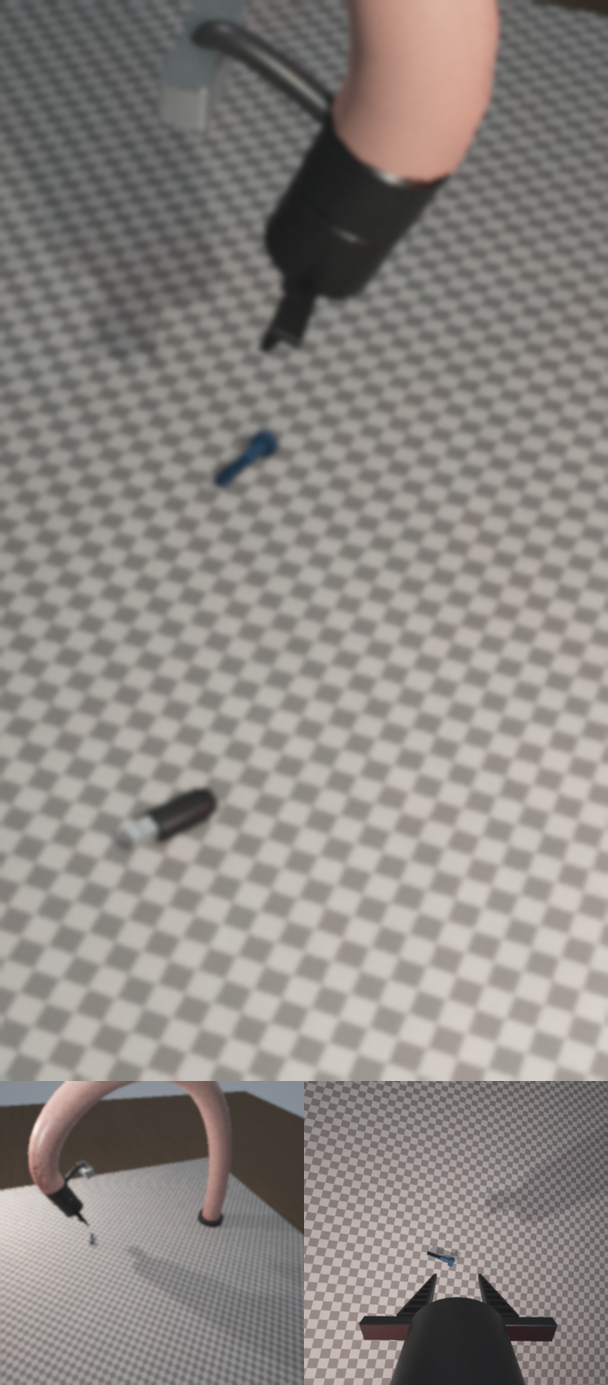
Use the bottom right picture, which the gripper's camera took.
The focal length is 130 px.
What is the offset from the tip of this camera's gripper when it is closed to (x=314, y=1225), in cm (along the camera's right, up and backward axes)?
(-20.7, 5.4, -6.3)

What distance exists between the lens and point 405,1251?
213mm

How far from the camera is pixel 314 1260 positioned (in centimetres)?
19.2

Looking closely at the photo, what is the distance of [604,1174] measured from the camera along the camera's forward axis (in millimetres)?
299

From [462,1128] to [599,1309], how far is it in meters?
0.434

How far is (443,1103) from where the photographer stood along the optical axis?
25.2cm

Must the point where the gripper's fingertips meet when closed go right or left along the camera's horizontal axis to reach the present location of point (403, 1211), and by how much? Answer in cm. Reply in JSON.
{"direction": "left", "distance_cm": 8.7}

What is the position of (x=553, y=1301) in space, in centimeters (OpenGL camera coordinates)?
(17.8, -12.5, -24.6)

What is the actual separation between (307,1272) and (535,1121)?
1.579ft

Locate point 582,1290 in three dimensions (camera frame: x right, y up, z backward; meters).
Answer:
(0.242, -0.111, -0.258)

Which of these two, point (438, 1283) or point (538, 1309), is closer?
point (438, 1283)

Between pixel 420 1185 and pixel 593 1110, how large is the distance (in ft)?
1.436

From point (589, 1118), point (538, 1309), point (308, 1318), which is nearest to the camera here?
point (308, 1318)

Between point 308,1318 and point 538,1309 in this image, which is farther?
point 538,1309

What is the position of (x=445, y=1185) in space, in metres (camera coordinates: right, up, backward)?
(-0.018, 0.084, -0.236)

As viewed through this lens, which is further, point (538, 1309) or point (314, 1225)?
point (538, 1309)

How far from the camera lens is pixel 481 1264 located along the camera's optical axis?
23.1 cm

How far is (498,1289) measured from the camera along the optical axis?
0.232m

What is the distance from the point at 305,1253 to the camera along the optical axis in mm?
191

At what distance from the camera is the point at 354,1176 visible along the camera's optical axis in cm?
21.2

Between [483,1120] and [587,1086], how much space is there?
0.292m

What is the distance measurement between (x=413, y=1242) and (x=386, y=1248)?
0.041 meters

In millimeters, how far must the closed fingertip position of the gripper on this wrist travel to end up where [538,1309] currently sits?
204

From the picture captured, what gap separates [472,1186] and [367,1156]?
17.8 cm

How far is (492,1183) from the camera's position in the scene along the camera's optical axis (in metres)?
0.251

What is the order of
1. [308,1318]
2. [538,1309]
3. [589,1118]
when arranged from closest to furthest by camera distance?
[308,1318]
[538,1309]
[589,1118]

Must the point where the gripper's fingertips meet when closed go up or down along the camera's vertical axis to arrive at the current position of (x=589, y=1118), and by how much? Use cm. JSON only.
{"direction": "up", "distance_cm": 30.4}
